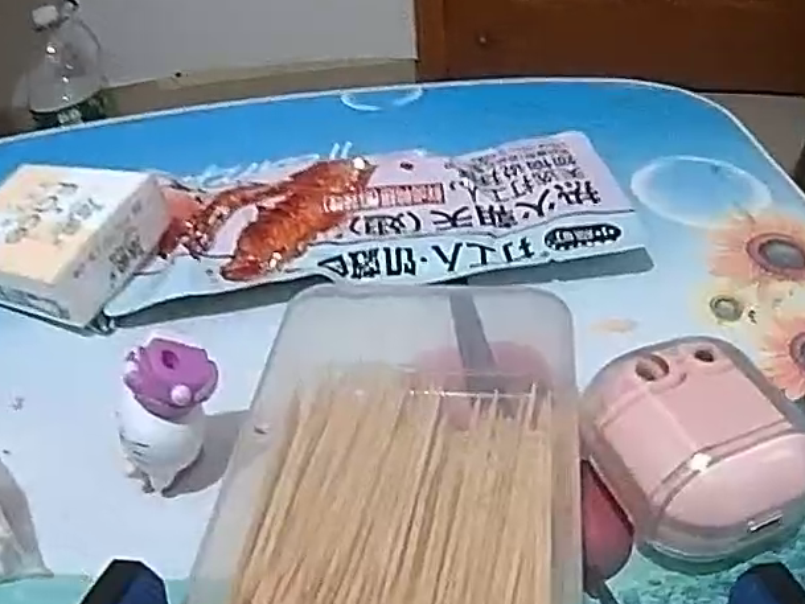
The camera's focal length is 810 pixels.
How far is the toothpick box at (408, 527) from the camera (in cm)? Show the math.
Actual span ≈ 6.6 cm
Edges: (209, 525), (579, 530)
Span in the image = √((579 − 209)² + (530 − 525)²) = 370 px
Depth = focal length × actual span ÷ span in the image = 810 × 6.6 ÷ 370 = 14.4 cm
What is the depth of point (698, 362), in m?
0.158
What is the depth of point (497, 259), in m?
0.226
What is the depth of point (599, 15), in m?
1.512
